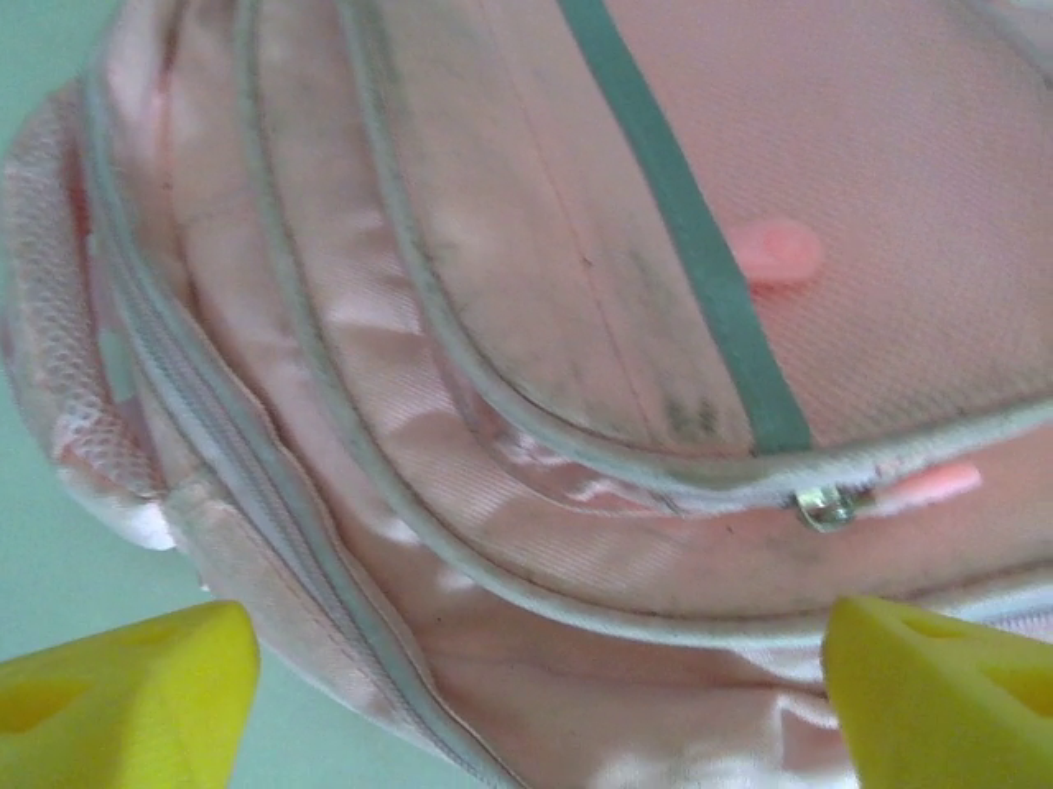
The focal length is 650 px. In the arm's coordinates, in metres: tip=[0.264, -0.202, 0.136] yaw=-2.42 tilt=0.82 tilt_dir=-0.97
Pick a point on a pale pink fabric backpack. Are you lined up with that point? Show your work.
Pale pink fabric backpack: pixel (538, 434)
Going straight down, the gripper lands at: (508, 629)
Error right in the picture ≈ 0.001 m
Error up in the picture ≈ 0.031 m
Picture right, in the arm's axes = (cos(yaw), sin(yaw)) = (cos(-2.42), sin(-2.42)) = (-0.751, -0.661)
Picture up, in the arm's axes = (-sin(yaw), cos(yaw)) = (0.661, -0.751)
Move = error right × picture right + error up × picture up = 0.001 × (-0.751, -0.661) + 0.031 × (0.661, -0.751) = (0.020, -0.024) m
Target = tip + move = (0.264, -0.202) + (0.020, -0.024) = (0.284, -0.226) m
Length of the move = √(0.020² + (-0.024)²) = 0.031 m
Lined up (within 0.02 m)? 0.031 ≥ 0.02, so no
